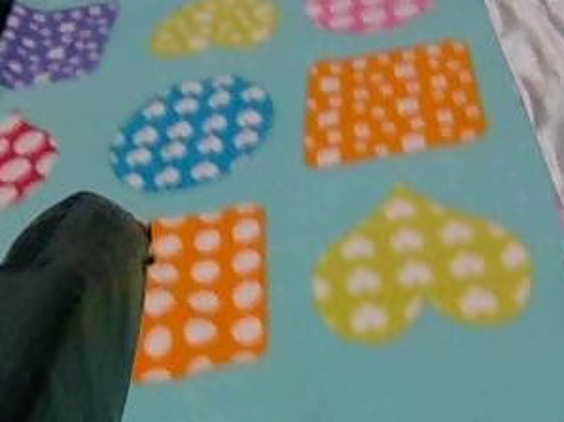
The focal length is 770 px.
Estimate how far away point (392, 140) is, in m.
0.569
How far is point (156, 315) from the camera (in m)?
0.481
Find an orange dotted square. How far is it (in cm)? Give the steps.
Location: (402, 99)
Opposite edges: (308, 116), (478, 88)
Size in the image = √((478 - 308)² + (116 - 88)²) = 172 px
Physical size ≈ 13.4 cm
Distance from the camera = focal length · physical size / size in the image = 770 · 13.4 / 172 = 60.0 cm
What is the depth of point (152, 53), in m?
0.728
